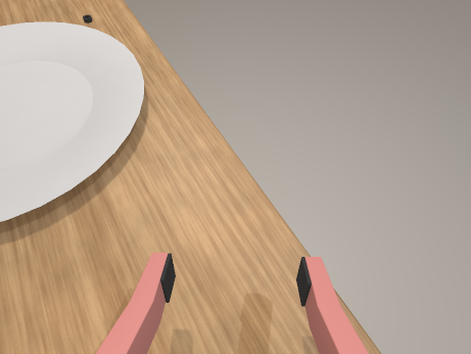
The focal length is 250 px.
distance left right from fingers to the plate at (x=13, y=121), in centimeters?
I'd say 21.7cm left.
Find which of the point at (x=179, y=249) and the point at (x=101, y=91) is closer to the robot's fingertips.
Should be the point at (x=179, y=249).
Does the point at (x=191, y=301) lie on the left-hand or right-hand side of the gripper?
It's left for the point at (x=191, y=301).
